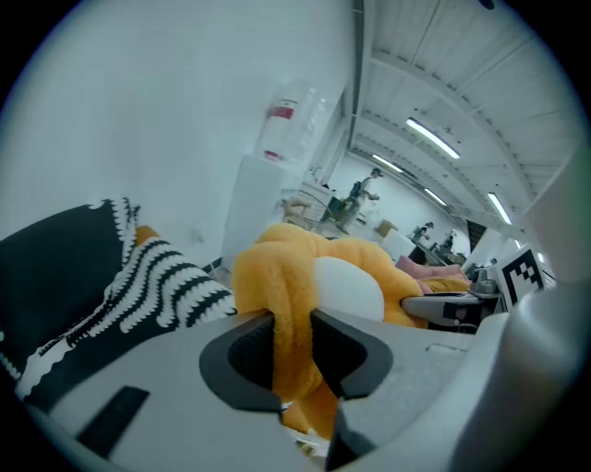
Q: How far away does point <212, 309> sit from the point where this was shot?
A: It's roughly 266 millimetres from the lens.
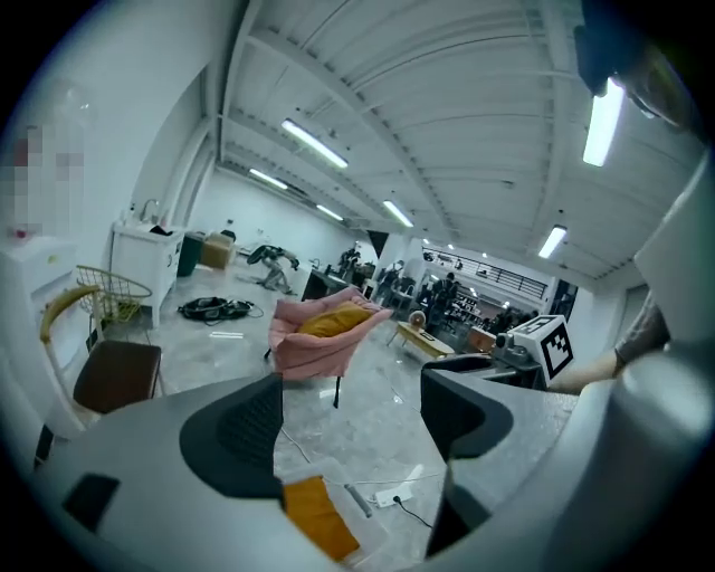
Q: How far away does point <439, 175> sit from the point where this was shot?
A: It's roughly 2364 millimetres from the lens.
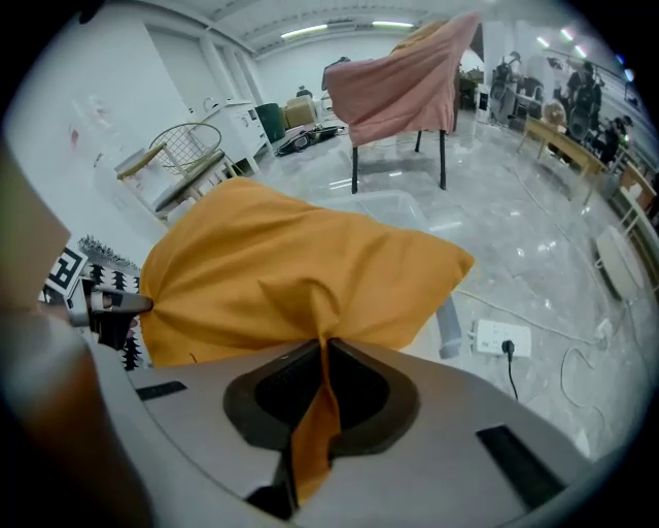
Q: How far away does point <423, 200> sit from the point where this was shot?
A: It's roughly 654 millimetres from the lens.
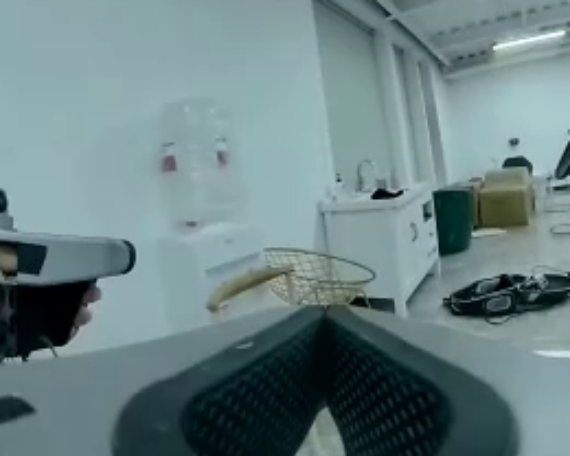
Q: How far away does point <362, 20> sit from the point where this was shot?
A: It's roughly 3157 millimetres from the lens.
